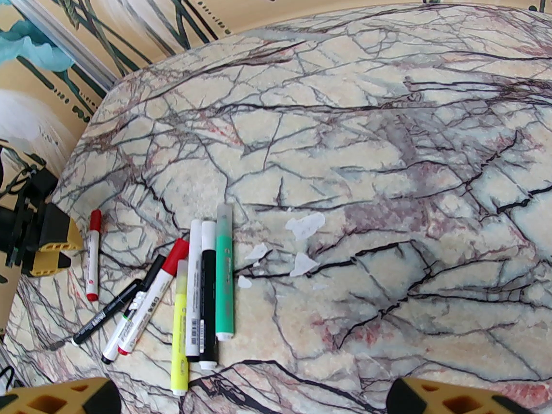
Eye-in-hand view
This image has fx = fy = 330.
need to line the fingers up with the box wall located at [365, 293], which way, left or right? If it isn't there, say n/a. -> n/a
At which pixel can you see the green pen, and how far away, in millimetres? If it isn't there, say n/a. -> [224, 277], 284mm
